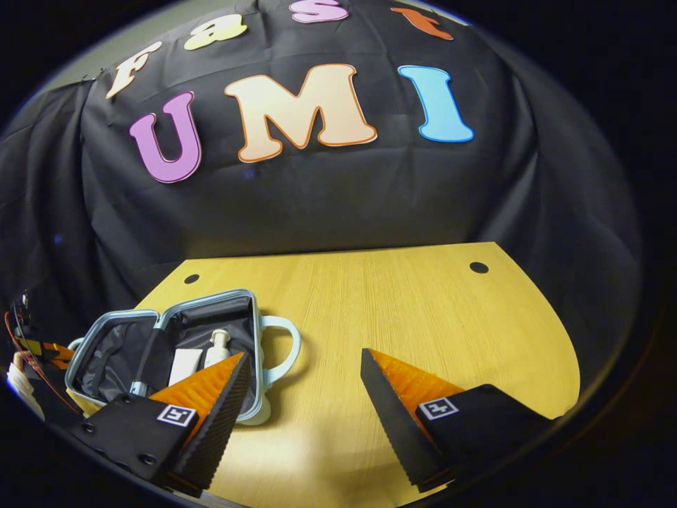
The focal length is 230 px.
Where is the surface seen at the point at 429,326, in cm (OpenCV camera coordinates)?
(18.4, 15.7, 40.0)

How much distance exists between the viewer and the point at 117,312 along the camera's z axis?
337 millimetres

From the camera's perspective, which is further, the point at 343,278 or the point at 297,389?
the point at 343,278

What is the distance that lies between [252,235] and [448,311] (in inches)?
23.10

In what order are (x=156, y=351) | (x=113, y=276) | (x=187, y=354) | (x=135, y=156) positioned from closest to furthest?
1. (x=156, y=351)
2. (x=187, y=354)
3. (x=135, y=156)
4. (x=113, y=276)

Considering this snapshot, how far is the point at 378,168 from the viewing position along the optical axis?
1.815ft

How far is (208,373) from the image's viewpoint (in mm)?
99

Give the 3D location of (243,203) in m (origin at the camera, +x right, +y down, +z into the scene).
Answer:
(-0.269, -0.169, 0.593)

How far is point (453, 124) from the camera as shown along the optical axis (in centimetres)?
47.8

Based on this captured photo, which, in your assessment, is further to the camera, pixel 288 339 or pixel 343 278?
pixel 343 278

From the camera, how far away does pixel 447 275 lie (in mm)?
538

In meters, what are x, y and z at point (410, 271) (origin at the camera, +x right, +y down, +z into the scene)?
(0.193, 0.052, 0.573)

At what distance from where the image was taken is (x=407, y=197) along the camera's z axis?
59.7 cm

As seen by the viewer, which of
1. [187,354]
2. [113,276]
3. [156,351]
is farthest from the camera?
[113,276]

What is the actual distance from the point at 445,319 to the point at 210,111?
0.821 metres

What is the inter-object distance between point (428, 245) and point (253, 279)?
1.803 ft

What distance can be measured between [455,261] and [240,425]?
26.13 inches

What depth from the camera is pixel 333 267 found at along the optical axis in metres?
0.628

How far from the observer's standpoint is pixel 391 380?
10.2 cm

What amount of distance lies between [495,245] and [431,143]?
1.431 feet

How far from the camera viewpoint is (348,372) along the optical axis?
326 millimetres

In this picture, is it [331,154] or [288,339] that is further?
[331,154]

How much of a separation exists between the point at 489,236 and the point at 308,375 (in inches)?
29.00
